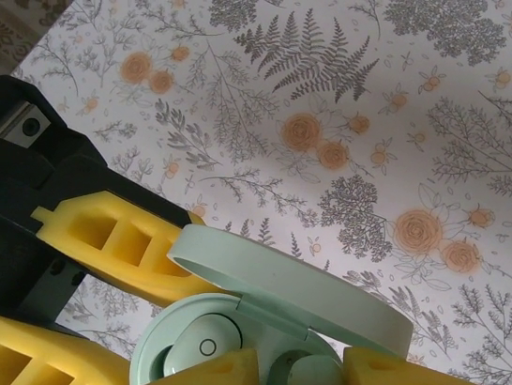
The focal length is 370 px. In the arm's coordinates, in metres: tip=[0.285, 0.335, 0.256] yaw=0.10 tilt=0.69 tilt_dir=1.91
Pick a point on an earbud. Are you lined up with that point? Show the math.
Earbud: at (212, 335)
Where the gripper would land if it went straight down: (299, 364)
Error right in the picture ≈ -0.020 m
Error up in the picture ≈ 0.007 m
Picture right, in the arm's axes = (cos(yaw), sin(yaw)) = (cos(0.10), sin(0.10)) = (0.995, 0.100)
Picture up, in the arm's axes = (-sin(yaw), cos(yaw)) = (-0.100, 0.995)
Move = error right × picture right + error up × picture up = -0.020 × (0.995, 0.100) + 0.007 × (-0.100, 0.995) = (-0.021, 0.005) m
Goal = tip + move = (0.285, 0.335) + (-0.021, 0.005) = (0.264, 0.340) m
Length of the move = √((-0.021)² + 0.005²) = 0.022 m
Lined up (within 0.02 m)? 0.022 ≥ 0.02, so no
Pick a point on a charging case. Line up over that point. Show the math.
Charging case: at (283, 300)
Where the gripper would land if it went straight down: (299, 364)
Error right in the picture ≈ 0.001 m
Error up in the picture ≈ 0.015 m
Picture right, in the arm's axes = (cos(yaw), sin(yaw)) = (cos(0.10), sin(0.10)) = (0.995, 0.100)
Picture up, in the arm's axes = (-sin(yaw), cos(yaw)) = (-0.100, 0.995)
Move = error right × picture right + error up × picture up = 0.001 × (0.995, 0.100) + 0.015 × (-0.100, 0.995) = (-0.001, 0.015) m
Goal = tip + move = (0.285, 0.335) + (-0.001, 0.015) = (0.284, 0.350) m
Length of the move = √((-0.001)² + 0.015²) = 0.015 m
Lined up to begin with (within 0.02 m)? 0.015 < 0.02, so yes
